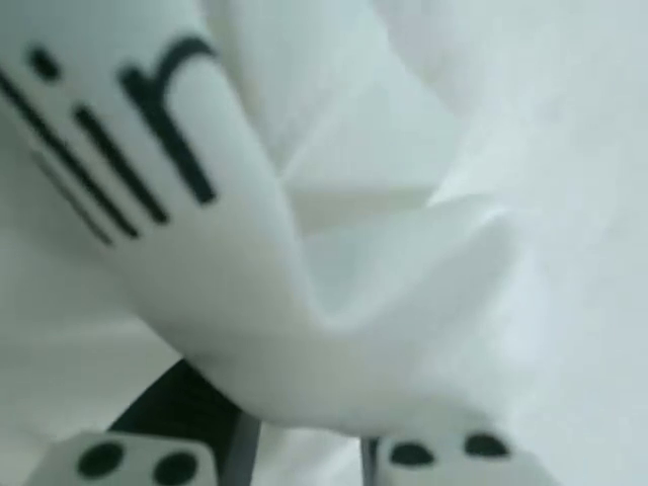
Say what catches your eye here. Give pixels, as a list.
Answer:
- white shirt [304,294]

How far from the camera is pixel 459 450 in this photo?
0.090 m

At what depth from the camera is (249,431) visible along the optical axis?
11.0 cm

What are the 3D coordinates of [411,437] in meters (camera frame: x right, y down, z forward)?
(0.019, 0.041, 0.094)

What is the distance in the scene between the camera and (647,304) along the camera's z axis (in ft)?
0.366

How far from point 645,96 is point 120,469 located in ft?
0.376

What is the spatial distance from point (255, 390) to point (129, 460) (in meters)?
0.041

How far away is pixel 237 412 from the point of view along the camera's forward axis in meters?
0.108

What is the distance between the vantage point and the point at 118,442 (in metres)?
0.089

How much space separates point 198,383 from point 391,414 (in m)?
0.047

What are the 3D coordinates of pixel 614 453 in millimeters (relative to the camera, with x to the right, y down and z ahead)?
(98, 72, 151)

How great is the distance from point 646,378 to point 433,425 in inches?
2.88

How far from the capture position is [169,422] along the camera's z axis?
0.100 meters

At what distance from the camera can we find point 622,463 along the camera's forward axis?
154 mm

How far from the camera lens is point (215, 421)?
0.101 m
